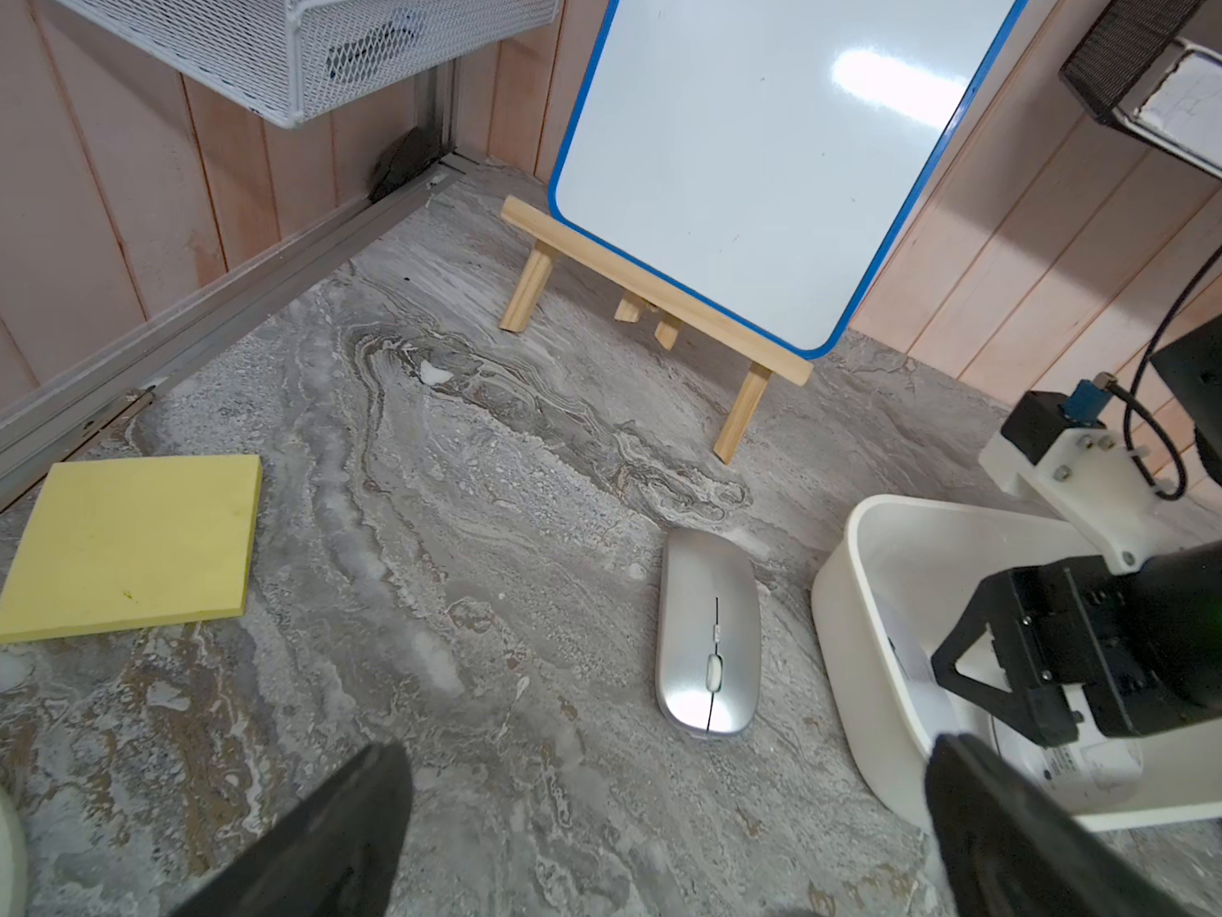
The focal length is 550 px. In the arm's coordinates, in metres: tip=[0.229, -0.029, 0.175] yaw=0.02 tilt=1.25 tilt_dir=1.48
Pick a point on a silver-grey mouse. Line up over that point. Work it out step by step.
Silver-grey mouse: pixel (708, 633)
Where the gripper would land: (525, 895)
Gap right in the picture ≈ 0.070 m
Gap up in the picture ≈ 0.099 m
Picture right, in the arm's axes = (cos(yaw), sin(yaw)) = (cos(0.02), sin(0.02)) = (1.000, 0.020)
Picture up, in the arm's axes = (-sin(yaw), cos(yaw)) = (-0.020, 1.000)
Move = gap right × picture right + gap up × picture up = 0.070 × (1.000, 0.020) + 0.099 × (-0.020, 1.000) = (0.068, 0.100) m
New position = tip + move = (0.229, -0.029) + (0.068, 0.100) = (0.297, 0.071) m
Distance to move = √(0.068² + 0.100²) = 0.121 m
Lined up before the move (within 0.02 m)? 0.121 ≥ 0.02, so no
